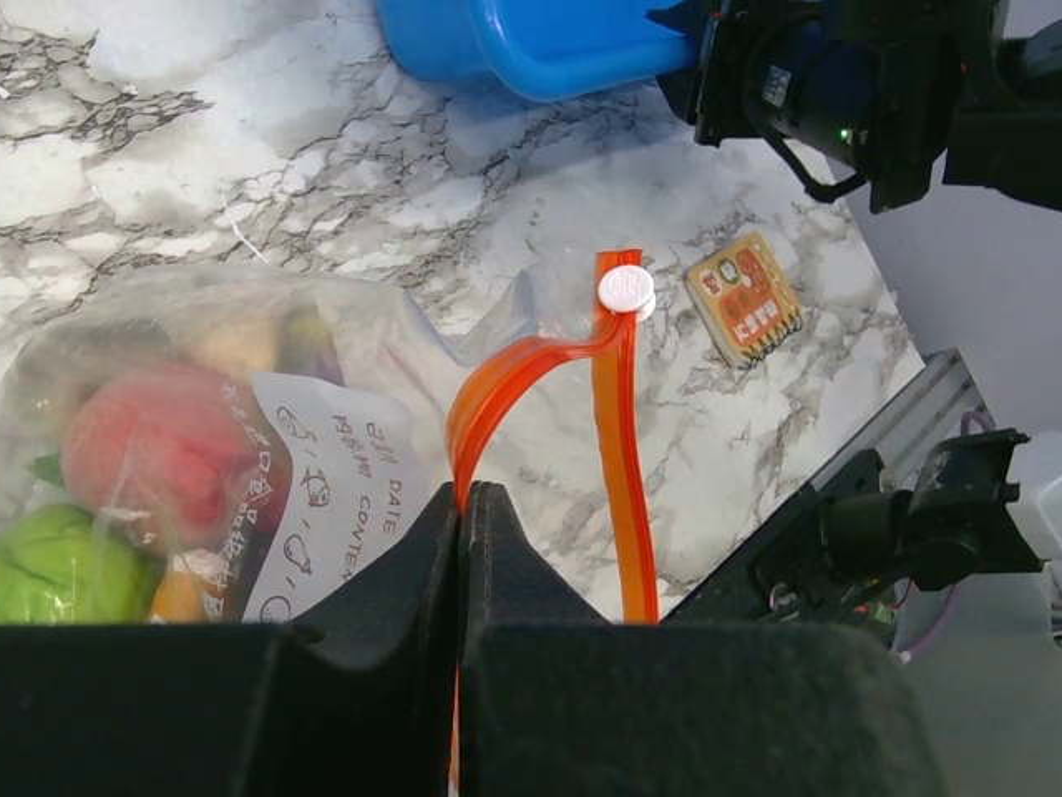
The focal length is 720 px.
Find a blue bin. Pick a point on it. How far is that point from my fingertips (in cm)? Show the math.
Where the fingertips would meet: at (468, 497), depth ~ 14.9 cm
Blue bin: at (493, 40), depth ~ 33.4 cm
Ahead = object depth - fingertip depth = 33.4 - 14.9 = 18.5 cm
Right of the fingertips ~ 0.3 cm
Down from the fingertips ~ -18.9 cm
Straight-line distance = sqrt(ahead**2 + right**2 + down**2) = sqrt(18.5**2 + 0.3**2 + (-18.9)**2) = 26.4 cm
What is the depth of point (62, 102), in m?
0.328
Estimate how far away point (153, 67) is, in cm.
35.5
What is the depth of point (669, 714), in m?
0.031
